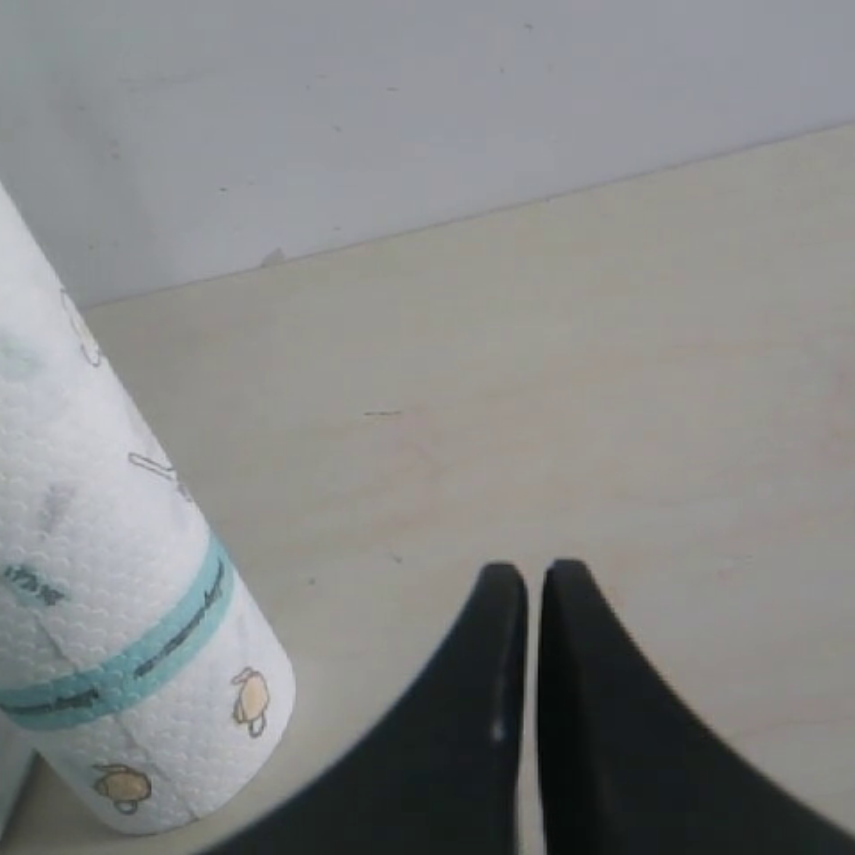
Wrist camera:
How would you describe where the paper towel roll at [125, 645] is, relative to the fingers, on all three gripper axes? Reply in plain English. To get to the paper towel roll at [125, 645]: 12.4 centimetres to the left, 9.5 centimetres down and 12.5 centimetres forward.
